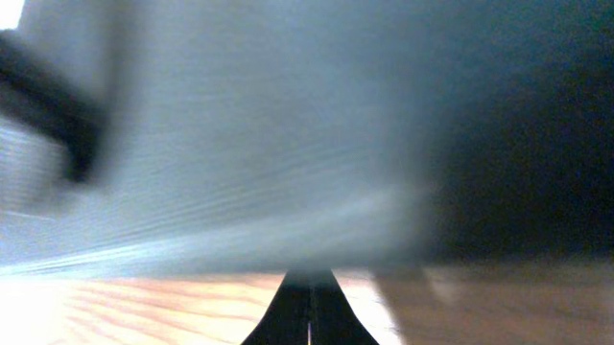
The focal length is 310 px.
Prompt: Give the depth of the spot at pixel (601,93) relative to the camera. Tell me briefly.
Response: Roughly 8.7 cm from the viewpoint.

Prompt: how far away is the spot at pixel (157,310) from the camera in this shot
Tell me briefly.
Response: Roughly 18.3 cm.

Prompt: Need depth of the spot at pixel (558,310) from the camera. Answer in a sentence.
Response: The spot at pixel (558,310) sits about 8.2 cm away.

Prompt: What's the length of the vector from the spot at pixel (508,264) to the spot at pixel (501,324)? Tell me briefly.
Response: Close to 1.7 cm.

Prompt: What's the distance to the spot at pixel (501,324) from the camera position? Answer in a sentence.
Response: Its depth is about 8.9 cm.

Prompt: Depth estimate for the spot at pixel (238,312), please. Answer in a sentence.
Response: The spot at pixel (238,312) sits about 14.7 cm away.

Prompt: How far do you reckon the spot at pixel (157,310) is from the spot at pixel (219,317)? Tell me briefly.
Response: Best guess: 5.5 cm.

